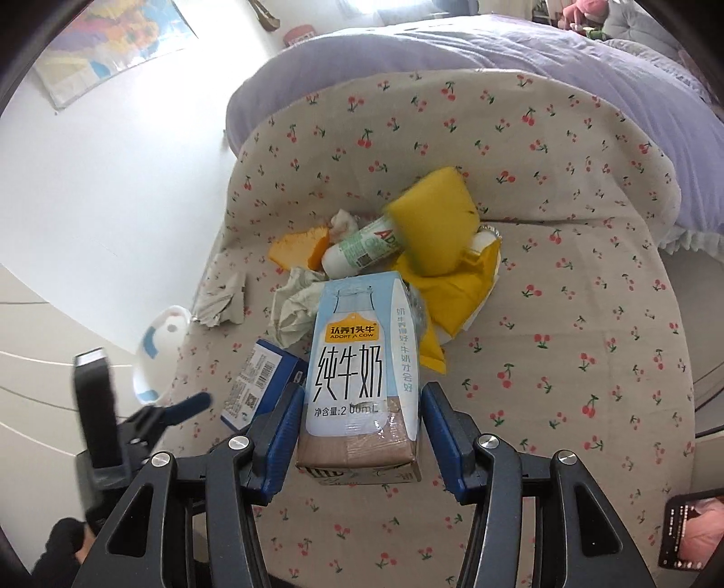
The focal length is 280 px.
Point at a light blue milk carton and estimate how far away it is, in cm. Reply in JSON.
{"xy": [358, 376], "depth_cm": 11.5}
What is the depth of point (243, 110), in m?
0.242
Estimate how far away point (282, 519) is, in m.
0.188
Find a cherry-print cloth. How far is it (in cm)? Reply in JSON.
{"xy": [566, 317], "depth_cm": 18.5}
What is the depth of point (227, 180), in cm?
102.2
